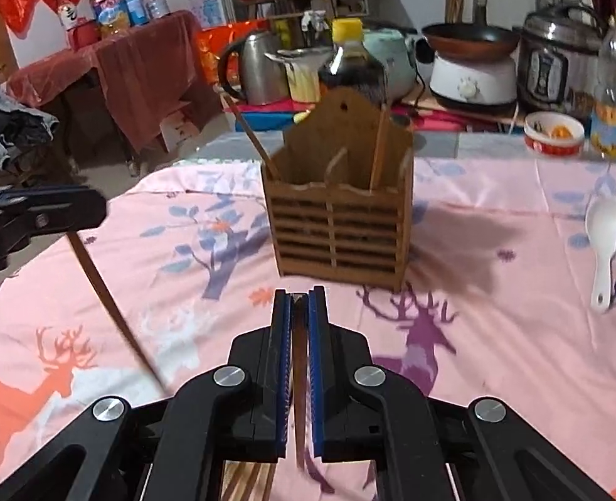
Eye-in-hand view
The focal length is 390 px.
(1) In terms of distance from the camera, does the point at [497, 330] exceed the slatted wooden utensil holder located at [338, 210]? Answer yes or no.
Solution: No
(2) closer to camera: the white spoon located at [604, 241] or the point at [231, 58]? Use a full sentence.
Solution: Between the white spoon located at [604, 241] and the point at [231, 58], the one closer to the camera is the white spoon located at [604, 241].
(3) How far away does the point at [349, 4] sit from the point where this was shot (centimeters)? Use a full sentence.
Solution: The estimated depth of the point at [349, 4] from the camera is 186.1 cm.
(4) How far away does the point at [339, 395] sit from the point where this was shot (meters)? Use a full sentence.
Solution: Along the camera's viewing axis, the point at [339, 395] is 0.080 m out.
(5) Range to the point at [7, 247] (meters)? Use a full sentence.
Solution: From the viewpoint of this photo, the point at [7, 247] is 0.099 m away.
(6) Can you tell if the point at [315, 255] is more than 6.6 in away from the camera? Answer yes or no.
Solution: Yes
